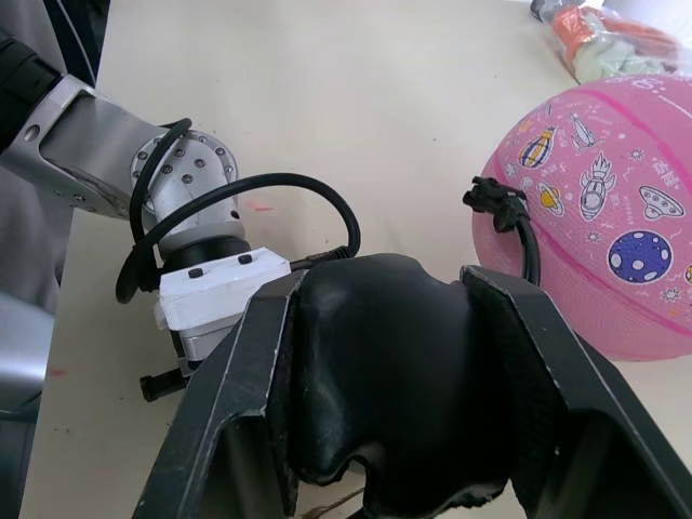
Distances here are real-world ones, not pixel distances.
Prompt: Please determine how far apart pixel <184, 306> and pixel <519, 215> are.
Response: 16.1 cm

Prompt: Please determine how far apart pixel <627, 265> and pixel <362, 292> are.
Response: 18.2 cm

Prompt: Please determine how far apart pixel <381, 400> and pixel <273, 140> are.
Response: 37.9 cm

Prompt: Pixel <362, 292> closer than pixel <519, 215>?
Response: Yes

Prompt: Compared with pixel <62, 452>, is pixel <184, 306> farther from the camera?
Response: No

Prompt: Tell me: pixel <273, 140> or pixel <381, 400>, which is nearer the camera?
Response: Pixel <381, 400>

